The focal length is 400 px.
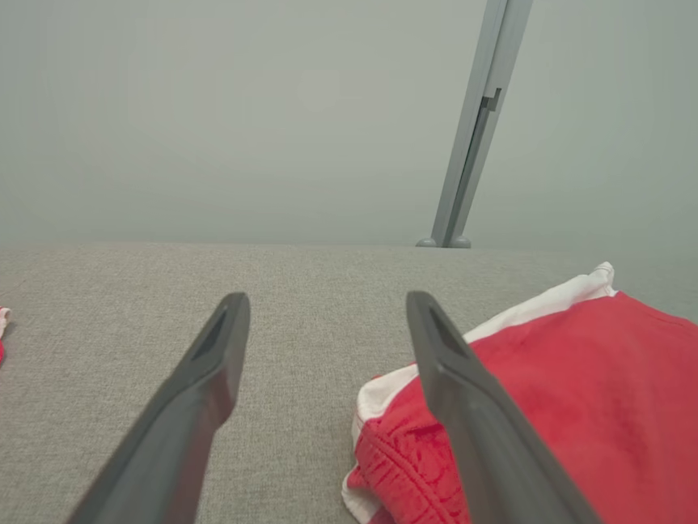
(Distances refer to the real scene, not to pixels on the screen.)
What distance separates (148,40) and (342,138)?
302mm

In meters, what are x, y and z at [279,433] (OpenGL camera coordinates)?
(-0.036, -0.089, -0.202)

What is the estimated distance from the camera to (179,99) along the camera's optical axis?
0.58 metres

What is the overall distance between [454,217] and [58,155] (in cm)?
66.8

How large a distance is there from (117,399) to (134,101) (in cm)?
50.6

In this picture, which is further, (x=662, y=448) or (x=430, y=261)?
(x=430, y=261)

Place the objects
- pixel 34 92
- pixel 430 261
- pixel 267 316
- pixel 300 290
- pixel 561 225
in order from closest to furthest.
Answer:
1. pixel 267 316
2. pixel 300 290
3. pixel 430 261
4. pixel 34 92
5. pixel 561 225

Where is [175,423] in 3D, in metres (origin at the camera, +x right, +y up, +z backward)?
(-0.030, -0.028, -0.066)

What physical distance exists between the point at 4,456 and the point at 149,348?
0.09 metres

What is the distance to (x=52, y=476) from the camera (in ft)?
0.56

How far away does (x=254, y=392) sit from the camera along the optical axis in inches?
8.83

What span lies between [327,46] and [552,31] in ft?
1.14

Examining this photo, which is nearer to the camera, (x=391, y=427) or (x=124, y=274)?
(x=391, y=427)

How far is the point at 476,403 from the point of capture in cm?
7.1

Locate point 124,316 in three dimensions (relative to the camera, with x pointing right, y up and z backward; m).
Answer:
(-0.159, -0.038, -0.275)

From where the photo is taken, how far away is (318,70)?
58.5 centimetres

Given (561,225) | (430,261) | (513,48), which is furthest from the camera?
(561,225)

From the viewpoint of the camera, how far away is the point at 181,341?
0.26 m

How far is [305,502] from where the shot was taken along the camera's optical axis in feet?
0.57

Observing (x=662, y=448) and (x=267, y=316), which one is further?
(x=267, y=316)

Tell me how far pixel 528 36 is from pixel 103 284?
2.184 ft

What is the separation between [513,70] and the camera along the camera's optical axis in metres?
0.64

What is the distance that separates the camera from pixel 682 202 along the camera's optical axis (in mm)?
795
